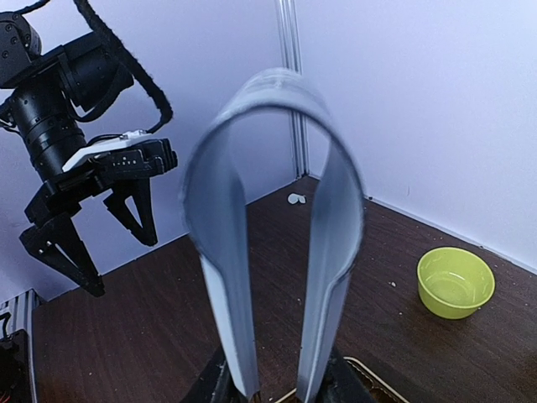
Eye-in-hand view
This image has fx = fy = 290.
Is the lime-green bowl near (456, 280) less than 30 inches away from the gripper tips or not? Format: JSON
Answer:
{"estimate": true}
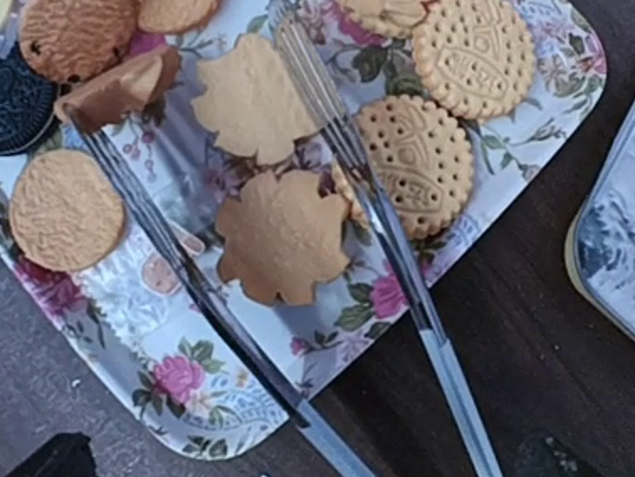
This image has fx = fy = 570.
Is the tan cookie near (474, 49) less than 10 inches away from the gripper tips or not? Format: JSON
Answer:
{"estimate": true}
